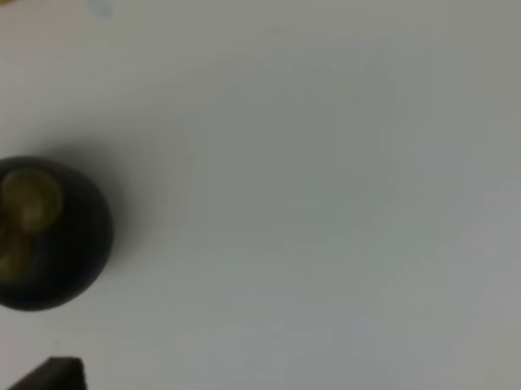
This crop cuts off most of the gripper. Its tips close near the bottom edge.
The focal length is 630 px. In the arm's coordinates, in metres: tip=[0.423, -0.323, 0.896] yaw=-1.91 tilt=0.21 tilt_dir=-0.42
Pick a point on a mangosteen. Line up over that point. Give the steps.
Mangosteen: pixel (27, 231)
Spot straight below the gripper: (285, 223)
Offset right in the image ≈ -0.097 m
Offset up in the image ≈ 0.007 m
Image right, in the arm's axes = (cos(yaw), sin(yaw)) = (cos(-1.91), sin(-1.91)) = (-0.333, -0.943)
Image up, in the arm's axes = (-sin(yaw), cos(yaw)) = (0.943, -0.333)
Move = offset right × image right + offset up × image up = -0.097 × (-0.333, -0.943) + 0.007 × (0.943, -0.333) = (0.039, 0.089) m
Target = tip + move = (0.423, -0.323) + (0.039, 0.089) = (0.462, -0.234) m
Length of the move = √(0.039² + 0.089²) = 0.097 m
Lined up before moving (within 0.02 m)? 0.097 ≥ 0.02, so no
